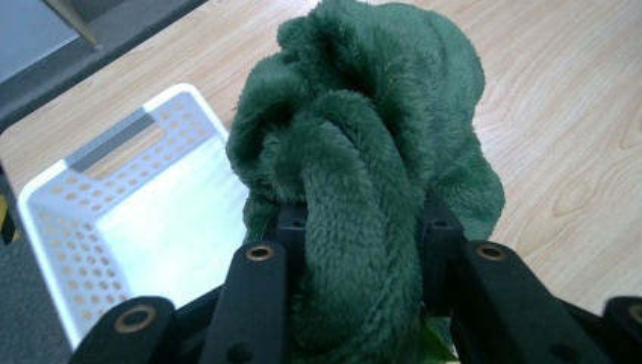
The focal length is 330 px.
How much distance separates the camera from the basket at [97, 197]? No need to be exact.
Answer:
317mm
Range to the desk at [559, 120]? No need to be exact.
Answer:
322mm
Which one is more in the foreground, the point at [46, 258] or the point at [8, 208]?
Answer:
the point at [46, 258]
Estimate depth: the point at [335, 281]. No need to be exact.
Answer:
63mm
